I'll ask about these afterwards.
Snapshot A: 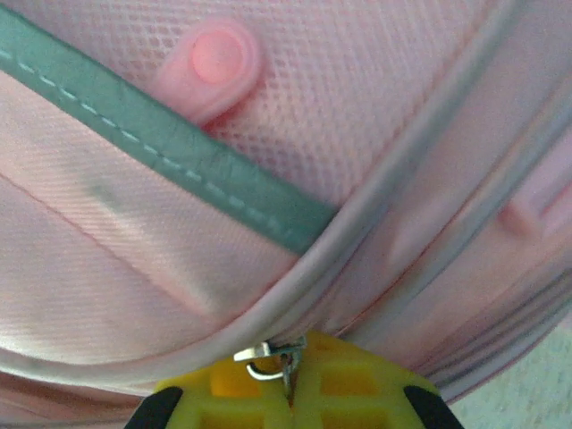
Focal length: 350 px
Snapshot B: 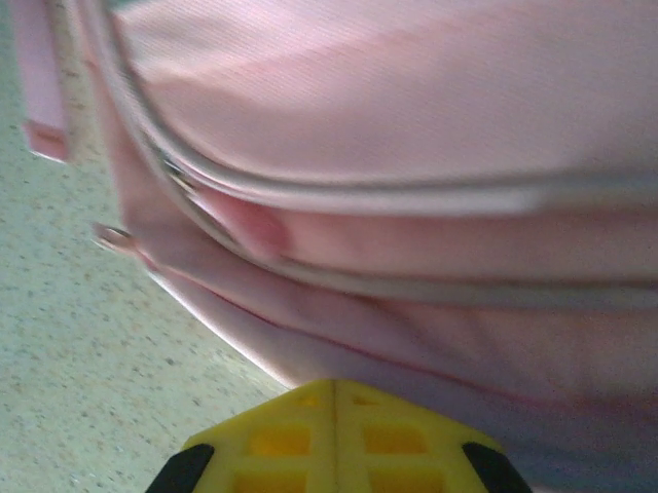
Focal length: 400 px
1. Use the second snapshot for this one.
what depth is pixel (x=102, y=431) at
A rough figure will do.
0.22m
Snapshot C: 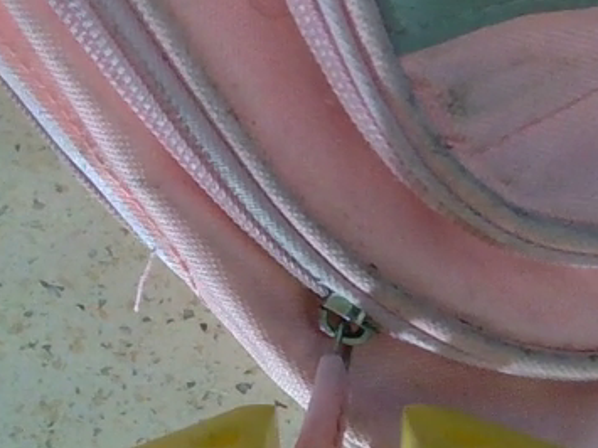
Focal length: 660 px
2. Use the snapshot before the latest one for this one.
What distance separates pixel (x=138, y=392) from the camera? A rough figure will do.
0.21m
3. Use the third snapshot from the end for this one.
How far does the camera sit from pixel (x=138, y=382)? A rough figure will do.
0.07m
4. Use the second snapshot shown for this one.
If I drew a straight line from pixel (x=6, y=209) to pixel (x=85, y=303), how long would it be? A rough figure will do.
0.08m
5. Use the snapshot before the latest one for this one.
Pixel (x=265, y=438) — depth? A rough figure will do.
0.07m
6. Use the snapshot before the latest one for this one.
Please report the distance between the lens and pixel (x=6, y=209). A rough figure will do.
0.24m
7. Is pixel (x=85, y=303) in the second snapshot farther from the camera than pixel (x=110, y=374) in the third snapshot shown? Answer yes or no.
Yes
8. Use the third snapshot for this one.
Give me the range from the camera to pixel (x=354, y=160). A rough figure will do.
0.10m
